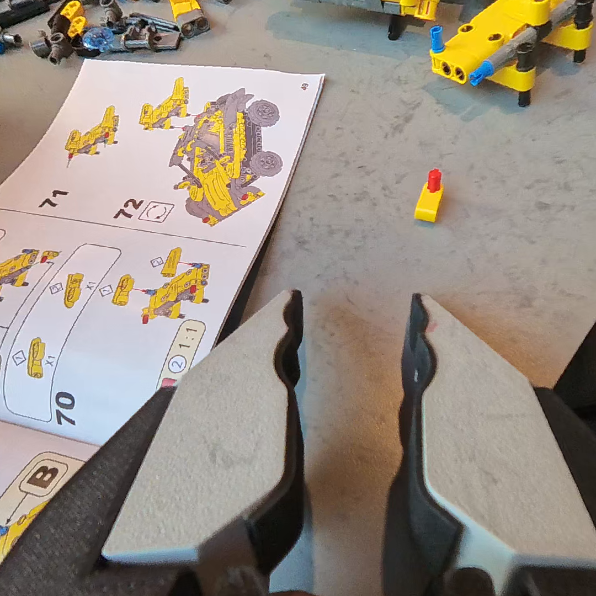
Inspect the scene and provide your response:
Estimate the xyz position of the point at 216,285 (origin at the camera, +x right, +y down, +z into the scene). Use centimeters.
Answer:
(-2.7, -0.3, 16.7)

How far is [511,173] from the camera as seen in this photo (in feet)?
0.569

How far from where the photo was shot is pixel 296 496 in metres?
0.074

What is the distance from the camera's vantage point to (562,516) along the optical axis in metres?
0.060

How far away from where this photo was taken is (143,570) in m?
0.062

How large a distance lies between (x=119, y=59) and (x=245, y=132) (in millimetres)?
96

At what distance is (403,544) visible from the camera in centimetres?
12.2

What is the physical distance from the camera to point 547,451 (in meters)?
0.071

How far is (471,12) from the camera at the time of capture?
22.1cm

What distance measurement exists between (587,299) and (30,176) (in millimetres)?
239

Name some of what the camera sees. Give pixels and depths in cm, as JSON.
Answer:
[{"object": "open instruction booklet", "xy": [104, 244], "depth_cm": 18.8}, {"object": "red pin", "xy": [434, 179], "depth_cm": 16.3}]

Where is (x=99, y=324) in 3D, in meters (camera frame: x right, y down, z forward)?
(-0.066, 0.011, 0.164)

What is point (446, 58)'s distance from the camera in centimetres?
18.6

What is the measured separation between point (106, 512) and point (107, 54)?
0.258 metres
